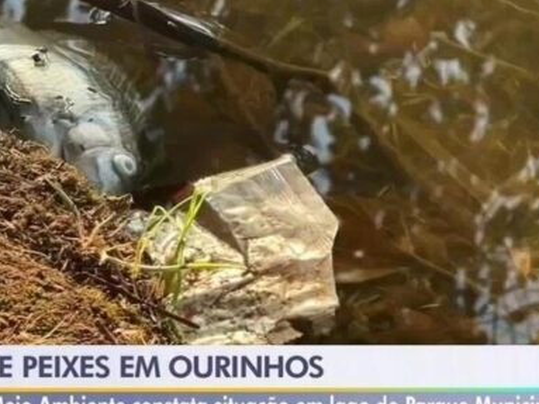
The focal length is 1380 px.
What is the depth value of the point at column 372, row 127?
1.47 m
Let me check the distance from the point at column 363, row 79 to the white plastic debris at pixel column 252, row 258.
0.25 m
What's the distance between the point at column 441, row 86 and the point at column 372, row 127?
0.09 m
